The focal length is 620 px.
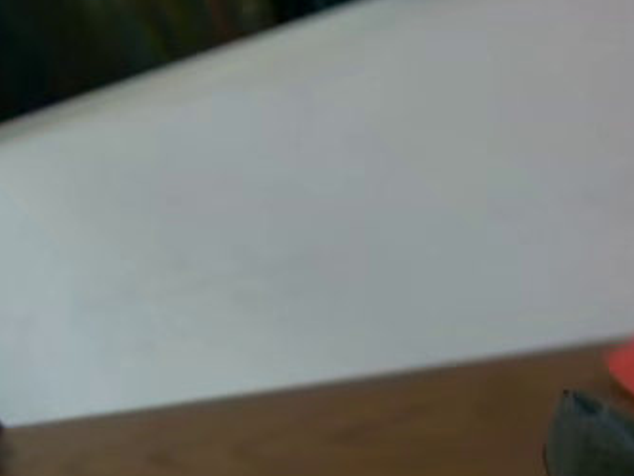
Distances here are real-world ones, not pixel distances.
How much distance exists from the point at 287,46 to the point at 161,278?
0.941 feet

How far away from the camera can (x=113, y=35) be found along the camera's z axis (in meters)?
0.654

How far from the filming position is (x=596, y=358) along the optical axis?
608 millimetres

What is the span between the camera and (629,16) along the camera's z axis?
54.0 cm

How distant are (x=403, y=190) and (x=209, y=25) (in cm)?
26.4

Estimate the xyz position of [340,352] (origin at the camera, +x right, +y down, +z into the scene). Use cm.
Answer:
(2.3, 12.2, 67.6)

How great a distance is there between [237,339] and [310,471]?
18.3 cm

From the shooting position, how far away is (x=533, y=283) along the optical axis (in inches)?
24.43

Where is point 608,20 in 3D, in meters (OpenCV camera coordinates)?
(0.240, -0.182, 0.543)

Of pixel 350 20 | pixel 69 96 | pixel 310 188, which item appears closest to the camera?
pixel 350 20

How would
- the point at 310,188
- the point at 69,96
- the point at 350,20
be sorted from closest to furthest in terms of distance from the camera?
the point at 350,20 < the point at 310,188 < the point at 69,96

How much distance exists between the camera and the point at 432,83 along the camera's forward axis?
0.577m

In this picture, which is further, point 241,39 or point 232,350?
point 232,350

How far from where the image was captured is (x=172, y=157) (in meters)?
0.637

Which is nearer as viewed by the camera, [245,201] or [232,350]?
[245,201]

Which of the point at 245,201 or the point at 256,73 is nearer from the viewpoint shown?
the point at 256,73

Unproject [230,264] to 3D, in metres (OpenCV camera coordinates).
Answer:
(-0.095, 0.029, 0.664)

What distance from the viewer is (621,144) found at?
1.873ft

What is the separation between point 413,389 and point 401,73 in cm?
30.8

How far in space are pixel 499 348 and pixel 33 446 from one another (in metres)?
0.552

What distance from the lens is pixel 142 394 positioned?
73.7 centimetres

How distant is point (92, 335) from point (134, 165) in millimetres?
223

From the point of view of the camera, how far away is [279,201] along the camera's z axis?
63.3cm
